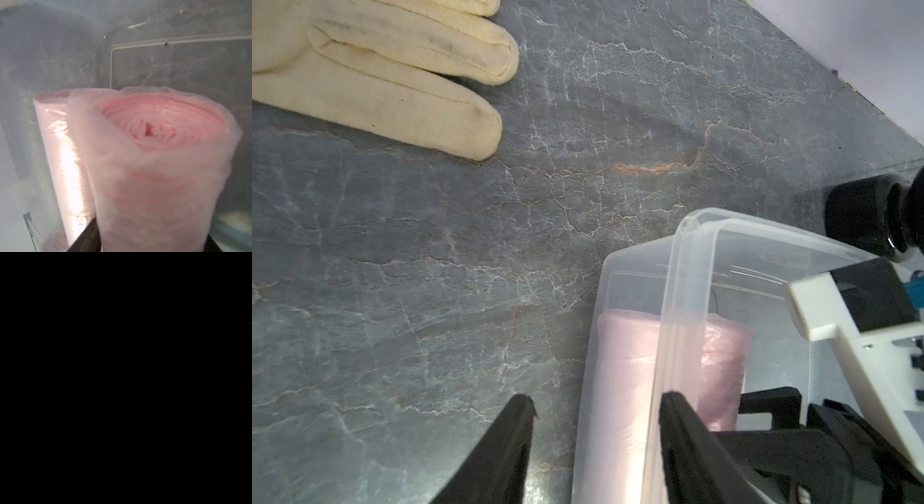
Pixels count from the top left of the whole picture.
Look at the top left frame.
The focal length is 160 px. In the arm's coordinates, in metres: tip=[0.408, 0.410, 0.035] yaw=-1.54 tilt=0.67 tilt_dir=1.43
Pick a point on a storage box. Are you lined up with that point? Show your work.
Storage box: pixel (10, 71)
Going straight down, the gripper lands at: (160, 209)
Offset right in the image ≈ -0.237 m
Offset up in the image ≈ 0.081 m
Image right, in the arm's axes = (cos(yaw), sin(yaw)) = (cos(-1.54), sin(-1.54)) = (0.031, -1.000)
Image up, in the arm's axes = (-sin(yaw), cos(yaw)) = (1.000, 0.031)
Move = offset right × image right + offset up × image up = -0.237 × (0.031, -1.000) + 0.081 × (1.000, 0.031) = (0.074, 0.240) m
New position = tip + move = (0.408, 0.410) + (0.074, 0.240) = (0.482, 0.650) m
Length of the move = √(0.074² + 0.240²) = 0.251 m
Lined up (within 0.02 m)? 0.251 ≥ 0.02, so no
